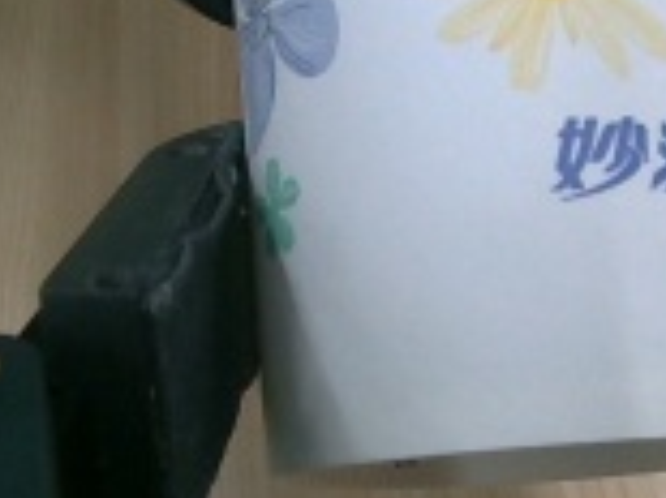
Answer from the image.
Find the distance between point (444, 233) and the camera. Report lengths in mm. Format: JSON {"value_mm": 70}
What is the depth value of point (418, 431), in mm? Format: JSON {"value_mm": 71}
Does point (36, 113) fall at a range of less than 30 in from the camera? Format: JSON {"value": true}
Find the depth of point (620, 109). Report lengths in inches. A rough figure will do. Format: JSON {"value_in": 3}
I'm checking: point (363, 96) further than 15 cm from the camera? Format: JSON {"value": false}
